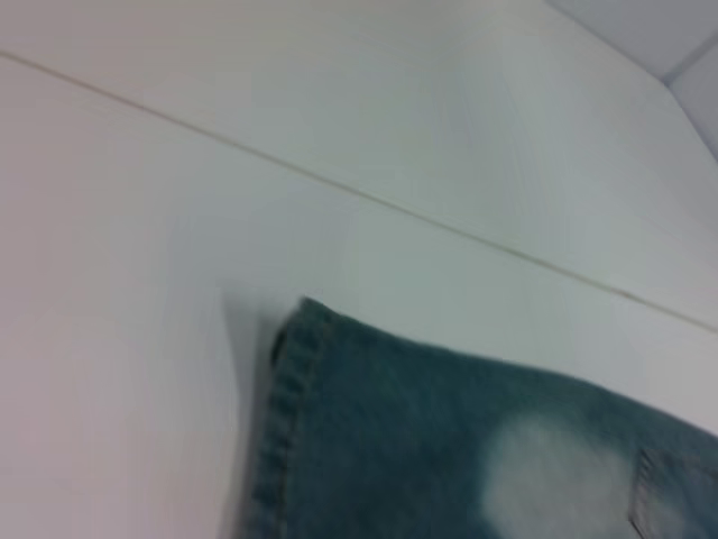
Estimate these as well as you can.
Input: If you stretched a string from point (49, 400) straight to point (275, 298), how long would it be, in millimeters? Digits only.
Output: 114
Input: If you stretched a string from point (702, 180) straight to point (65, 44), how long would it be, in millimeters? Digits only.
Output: 819
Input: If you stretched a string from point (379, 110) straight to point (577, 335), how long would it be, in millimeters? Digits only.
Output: 208
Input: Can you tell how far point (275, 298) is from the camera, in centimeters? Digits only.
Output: 31.7
